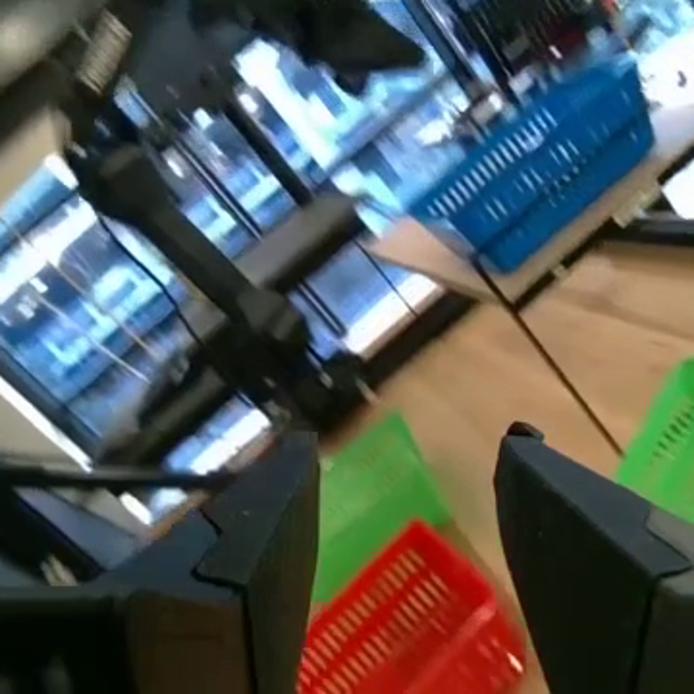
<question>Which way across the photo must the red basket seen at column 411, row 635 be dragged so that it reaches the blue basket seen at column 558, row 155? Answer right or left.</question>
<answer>right</answer>
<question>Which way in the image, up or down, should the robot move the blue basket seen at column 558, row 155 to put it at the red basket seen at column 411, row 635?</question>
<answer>down</answer>
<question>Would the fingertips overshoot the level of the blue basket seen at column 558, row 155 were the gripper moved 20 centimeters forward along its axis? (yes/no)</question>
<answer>no</answer>
